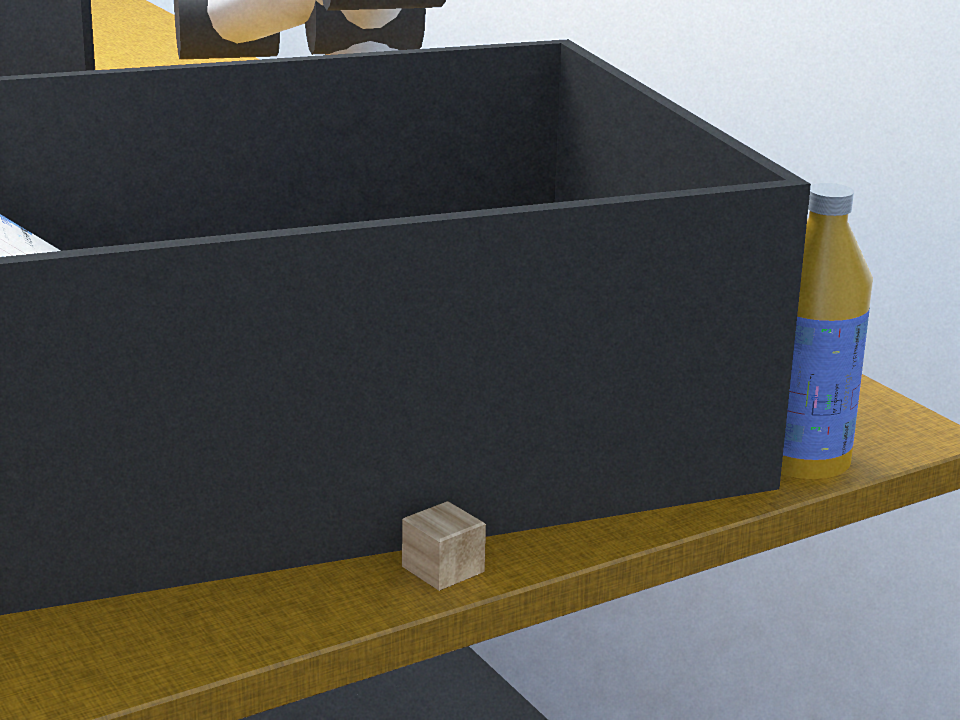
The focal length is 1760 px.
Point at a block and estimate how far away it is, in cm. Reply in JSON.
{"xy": [443, 545], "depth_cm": 106.3}
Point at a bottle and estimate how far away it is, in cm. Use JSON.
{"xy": [827, 340], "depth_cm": 118.1}
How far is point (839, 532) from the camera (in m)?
1.791
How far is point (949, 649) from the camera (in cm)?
168.5
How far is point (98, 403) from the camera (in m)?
1.009
